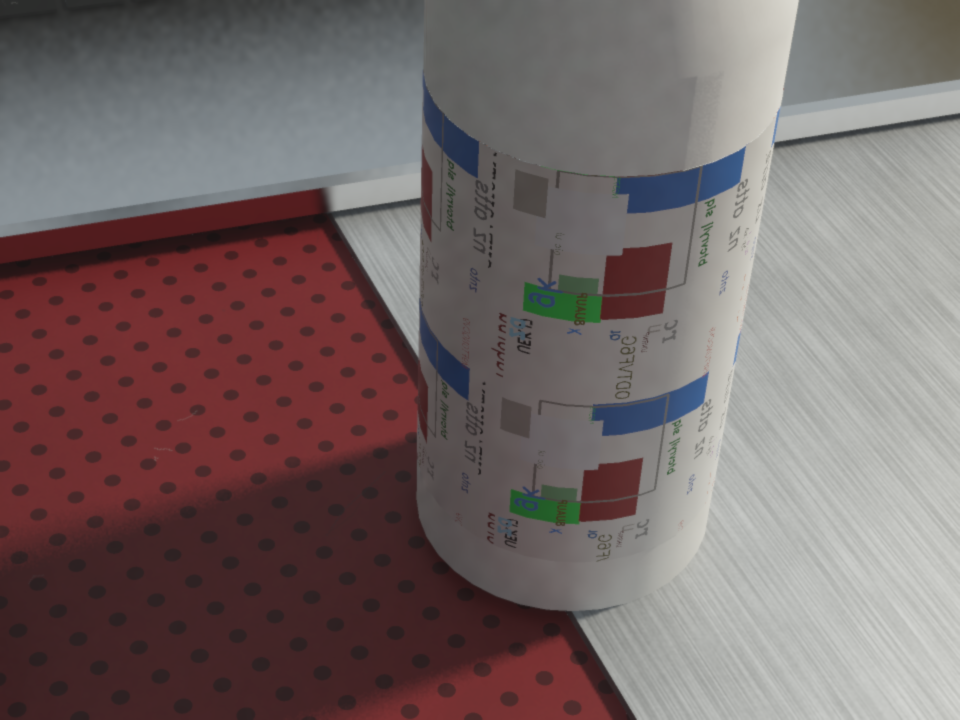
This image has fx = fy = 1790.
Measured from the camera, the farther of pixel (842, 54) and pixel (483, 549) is pixel (842, 54).
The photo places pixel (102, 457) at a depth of 397 millimetres.
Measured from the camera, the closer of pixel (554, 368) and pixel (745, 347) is pixel (554, 368).
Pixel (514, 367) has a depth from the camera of 324 millimetres.
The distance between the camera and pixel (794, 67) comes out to 497 millimetres.
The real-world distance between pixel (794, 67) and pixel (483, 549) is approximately 201 millimetres.
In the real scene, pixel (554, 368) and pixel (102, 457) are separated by 125 millimetres, point to point.
